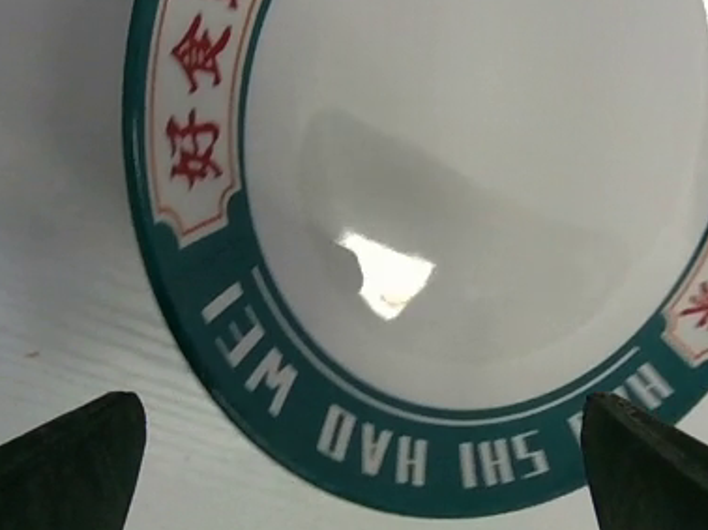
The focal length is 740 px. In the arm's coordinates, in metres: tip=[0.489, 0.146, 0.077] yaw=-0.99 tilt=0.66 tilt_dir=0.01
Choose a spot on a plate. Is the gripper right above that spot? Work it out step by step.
Plate: at (489, 139)
Going straight down, the gripper lands at: (289, 326)
Gap right in the picture ≈ 0.063 m
Gap up in the picture ≈ 0.046 m
Picture right, in the arm's axes = (cos(yaw), sin(yaw)) = (cos(-0.99), sin(-0.99)) = (0.549, -0.836)
Picture up, in the arm's axes = (-sin(yaw), cos(yaw)) = (0.836, 0.549)
Move = gap right * picture right + gap up * picture up = 0.063 * (0.549, -0.836) + 0.046 * (0.836, 0.549) = (0.073, -0.027) m
Target = tip + move = (0.489, 0.146) + (0.073, -0.027) = (0.562, 0.119) m
Distance to move = sqrt(0.073^2 + (-0.027)^2) = 0.078 m
Lined up (within 0.02 m)? 0.078 >= 0.02, so no
